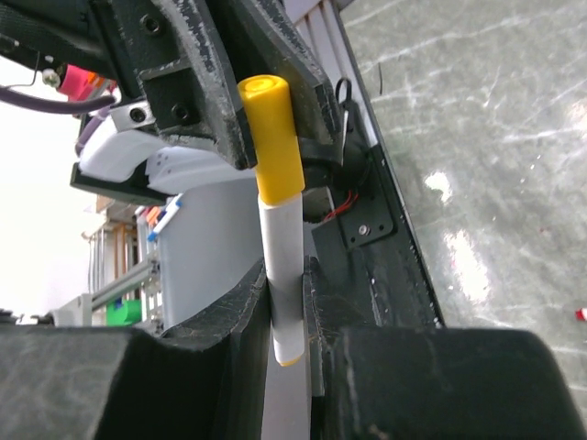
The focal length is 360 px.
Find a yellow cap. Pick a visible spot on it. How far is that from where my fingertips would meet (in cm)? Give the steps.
Where the fingertips would meet: at (287, 263), depth ~ 14.9 cm
Yellow cap: at (263, 92), depth ~ 7.7 cm
Forward = object depth - fingertip depth = 7.7 - 14.9 = -7.2 cm
Right of the fingertips ~ -0.2 cm
Down from the fingertips ~ -4.5 cm
Straight-line distance = sqrt(forward**2 + right**2 + down**2) = sqrt((-7.2)**2 + (-0.2)**2 + (-4.5)**2) = 8.5 cm
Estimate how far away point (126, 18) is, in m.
0.12
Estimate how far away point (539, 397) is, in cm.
3.0
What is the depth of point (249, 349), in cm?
8.4
